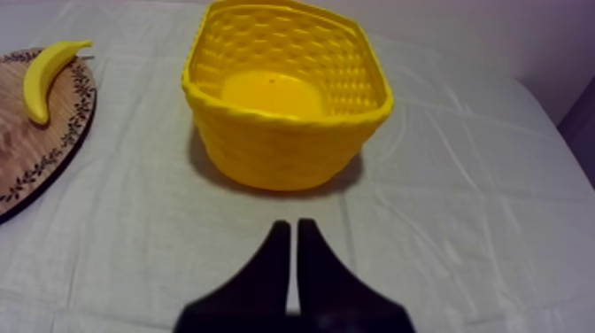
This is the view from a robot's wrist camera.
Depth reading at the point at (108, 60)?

About 40 cm

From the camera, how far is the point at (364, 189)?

About 36 cm

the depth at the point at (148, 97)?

About 37 cm

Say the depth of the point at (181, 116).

About 36 cm

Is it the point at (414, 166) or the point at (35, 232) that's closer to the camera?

The point at (35, 232)

